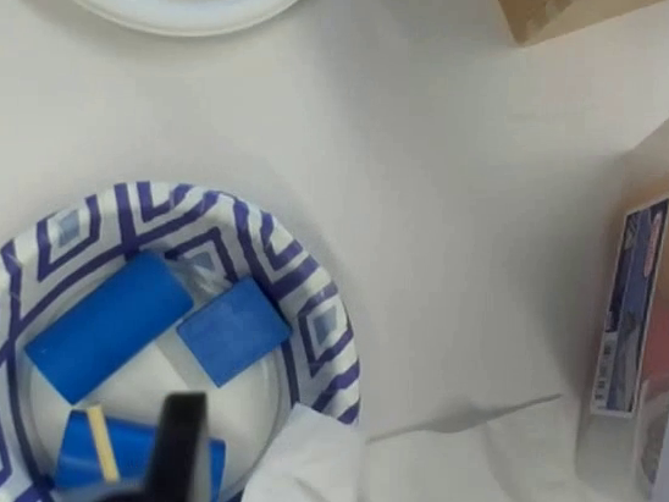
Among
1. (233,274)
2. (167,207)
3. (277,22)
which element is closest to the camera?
(167,207)

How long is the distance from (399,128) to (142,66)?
0.371ft

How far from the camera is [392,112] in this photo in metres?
0.40

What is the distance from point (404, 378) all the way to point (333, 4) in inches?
6.50

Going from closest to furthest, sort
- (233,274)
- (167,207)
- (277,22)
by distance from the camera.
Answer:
1. (167,207)
2. (233,274)
3. (277,22)

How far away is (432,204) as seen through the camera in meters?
0.40

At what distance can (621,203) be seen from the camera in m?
0.42

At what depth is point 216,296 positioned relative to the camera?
1.171 ft

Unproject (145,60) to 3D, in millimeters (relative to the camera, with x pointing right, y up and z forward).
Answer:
(-78, 78, 374)

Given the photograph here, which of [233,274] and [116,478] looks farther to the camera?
[233,274]

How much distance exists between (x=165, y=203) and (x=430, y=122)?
0.13 m

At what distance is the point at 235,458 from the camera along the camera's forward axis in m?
0.36

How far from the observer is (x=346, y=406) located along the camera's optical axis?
33.9 cm

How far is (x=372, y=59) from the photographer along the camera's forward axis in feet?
1.31

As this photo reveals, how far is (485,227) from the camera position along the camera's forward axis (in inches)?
15.87

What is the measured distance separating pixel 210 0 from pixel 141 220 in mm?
109

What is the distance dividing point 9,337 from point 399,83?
19.8cm

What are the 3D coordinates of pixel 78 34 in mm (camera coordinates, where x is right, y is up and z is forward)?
(-105, 88, 368)

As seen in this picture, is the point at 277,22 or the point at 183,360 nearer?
the point at 183,360

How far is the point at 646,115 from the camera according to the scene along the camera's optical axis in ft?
1.42

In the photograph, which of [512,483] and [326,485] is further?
[512,483]

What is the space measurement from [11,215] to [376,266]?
0.15m

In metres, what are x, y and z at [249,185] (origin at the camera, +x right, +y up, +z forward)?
(-0.036, 0.027, 0.378)
